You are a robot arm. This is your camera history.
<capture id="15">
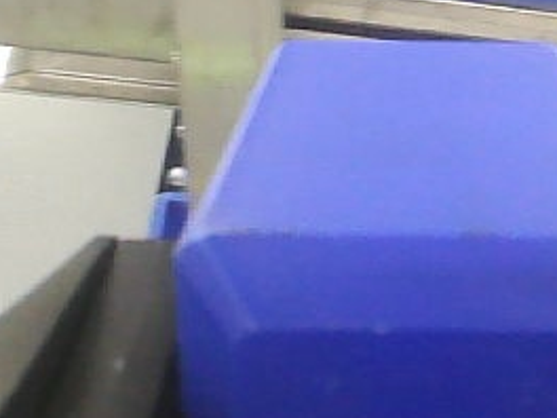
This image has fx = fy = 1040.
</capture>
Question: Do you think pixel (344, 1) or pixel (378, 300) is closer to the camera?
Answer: Pixel (378, 300)

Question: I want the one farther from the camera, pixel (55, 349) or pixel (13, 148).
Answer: Pixel (13, 148)

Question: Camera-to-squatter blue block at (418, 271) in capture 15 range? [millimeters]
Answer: Approximately 81 millimeters

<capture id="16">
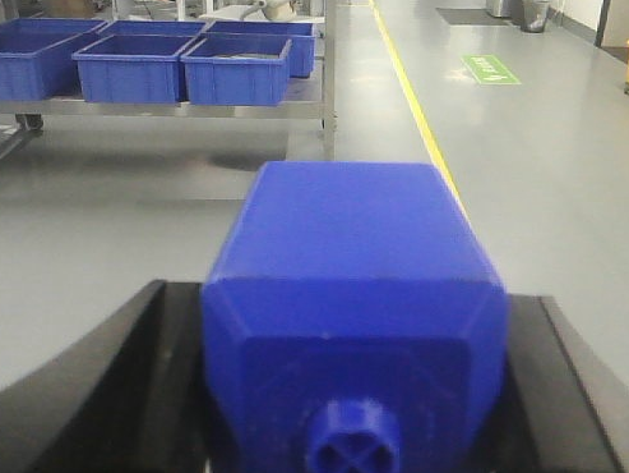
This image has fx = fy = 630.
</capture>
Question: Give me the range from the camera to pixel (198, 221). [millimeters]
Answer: Approximately 2232 millimeters

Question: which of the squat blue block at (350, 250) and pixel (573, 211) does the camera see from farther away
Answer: Pixel (573, 211)

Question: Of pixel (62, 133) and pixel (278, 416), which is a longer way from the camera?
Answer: Pixel (62, 133)

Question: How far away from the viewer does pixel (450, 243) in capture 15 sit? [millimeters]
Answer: Approximately 81 millimeters

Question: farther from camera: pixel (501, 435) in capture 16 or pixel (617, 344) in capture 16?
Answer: Pixel (617, 344) in capture 16

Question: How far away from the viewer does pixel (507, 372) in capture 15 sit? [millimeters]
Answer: Approximately 82 millimeters

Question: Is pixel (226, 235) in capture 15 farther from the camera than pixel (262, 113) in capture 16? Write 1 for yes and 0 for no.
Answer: 0

